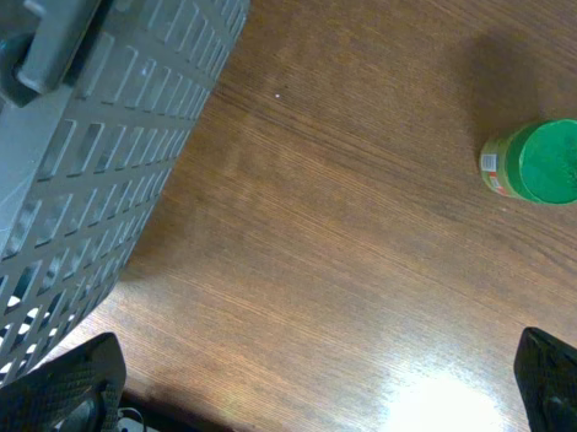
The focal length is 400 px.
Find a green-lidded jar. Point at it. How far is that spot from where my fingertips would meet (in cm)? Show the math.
Where the fingertips would meet: at (320, 353), depth ≈ 9.5 cm
Green-lidded jar: at (540, 162), depth ≈ 30.4 cm
Forward = object depth − fingertip depth = 30.4 − 9.5 = 20.9 cm
Right of the fingertips ≈ 16.7 cm
Down from the fingertips ≈ -7.2 cm
Distance = √(forward² + right² + down²) = √(20.9² + 16.7² + (-7.2)²) = 27.7 cm
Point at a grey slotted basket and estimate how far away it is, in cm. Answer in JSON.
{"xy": [85, 147], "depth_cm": 18.3}
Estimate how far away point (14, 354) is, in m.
0.23
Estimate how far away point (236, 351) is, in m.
0.41
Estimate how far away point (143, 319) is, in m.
0.41
